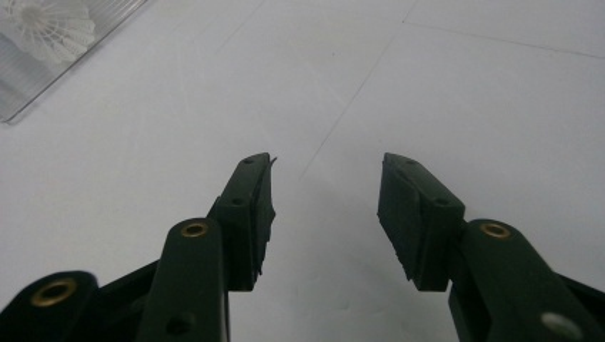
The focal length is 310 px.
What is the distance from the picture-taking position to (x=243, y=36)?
241 millimetres

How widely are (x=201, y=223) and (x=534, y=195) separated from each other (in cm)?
14.5

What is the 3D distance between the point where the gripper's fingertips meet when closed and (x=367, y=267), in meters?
0.048

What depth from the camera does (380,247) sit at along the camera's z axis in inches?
5.58

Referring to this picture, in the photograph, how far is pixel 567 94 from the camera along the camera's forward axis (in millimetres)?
161

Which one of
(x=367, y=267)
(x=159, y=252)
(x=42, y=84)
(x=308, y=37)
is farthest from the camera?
(x=42, y=84)

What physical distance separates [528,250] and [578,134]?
12.6cm

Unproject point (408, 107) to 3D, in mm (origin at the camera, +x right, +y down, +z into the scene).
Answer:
(61, -37, 177)

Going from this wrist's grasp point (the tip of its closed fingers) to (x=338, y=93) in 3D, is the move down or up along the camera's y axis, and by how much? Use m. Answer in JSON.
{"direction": "up", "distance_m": 0.057}

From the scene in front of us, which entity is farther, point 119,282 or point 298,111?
point 298,111

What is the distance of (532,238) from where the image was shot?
5.15 inches

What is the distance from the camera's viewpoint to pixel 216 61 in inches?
9.14

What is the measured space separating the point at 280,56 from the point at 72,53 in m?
0.202

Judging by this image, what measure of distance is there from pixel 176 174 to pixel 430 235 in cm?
15.6

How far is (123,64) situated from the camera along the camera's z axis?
256 millimetres

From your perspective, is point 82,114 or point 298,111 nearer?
point 298,111

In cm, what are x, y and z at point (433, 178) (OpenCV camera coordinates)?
(3.7, 0.2, 8.7)

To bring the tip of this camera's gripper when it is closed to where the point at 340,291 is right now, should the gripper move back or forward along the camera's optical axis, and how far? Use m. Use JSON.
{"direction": "forward", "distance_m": 0.023}

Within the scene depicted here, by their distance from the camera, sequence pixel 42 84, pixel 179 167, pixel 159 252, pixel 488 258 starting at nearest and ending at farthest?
pixel 488 258 → pixel 159 252 → pixel 179 167 → pixel 42 84

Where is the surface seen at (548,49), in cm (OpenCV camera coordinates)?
(14.3, -7.1, 17.7)

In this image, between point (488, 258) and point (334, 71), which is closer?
point (488, 258)

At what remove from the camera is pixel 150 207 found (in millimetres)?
180

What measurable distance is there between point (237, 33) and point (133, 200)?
149mm

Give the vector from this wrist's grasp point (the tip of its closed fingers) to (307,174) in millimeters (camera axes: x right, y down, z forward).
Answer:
(-6, -7, 56)

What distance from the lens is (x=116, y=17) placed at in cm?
29.4

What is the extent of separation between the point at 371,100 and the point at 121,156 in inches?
6.52

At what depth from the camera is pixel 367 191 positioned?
0.513 feet
